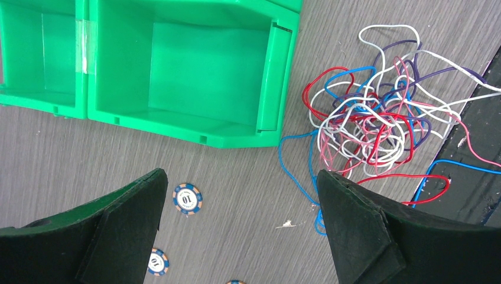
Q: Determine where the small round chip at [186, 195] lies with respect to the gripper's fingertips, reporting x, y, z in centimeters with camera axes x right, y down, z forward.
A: (-7.5, 4.7, 16.7)
